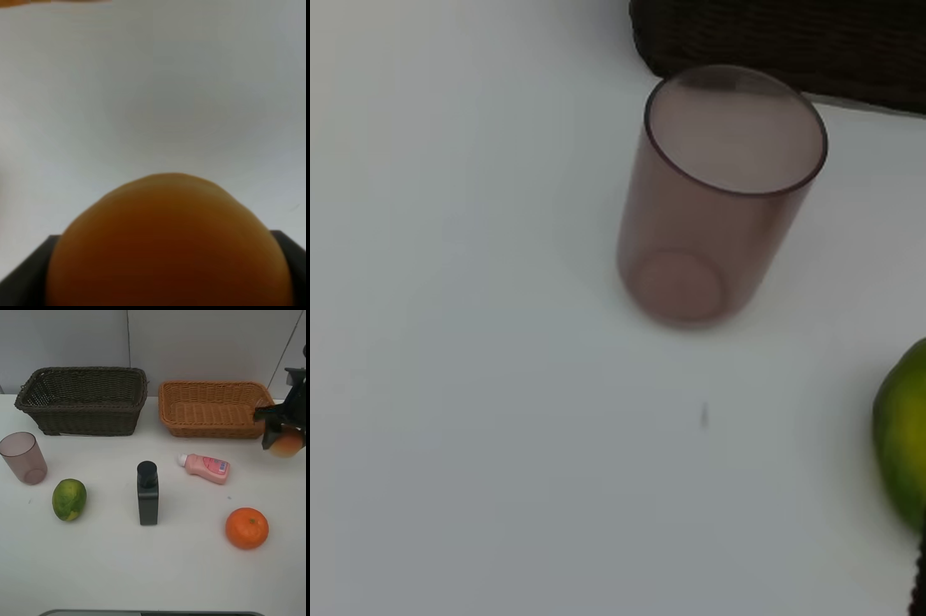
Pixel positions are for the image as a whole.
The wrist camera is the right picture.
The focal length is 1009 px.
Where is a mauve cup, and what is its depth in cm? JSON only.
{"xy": [716, 201], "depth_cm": 35.6}
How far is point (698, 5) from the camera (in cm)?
47.9
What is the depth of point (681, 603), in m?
0.363
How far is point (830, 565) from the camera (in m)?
0.378
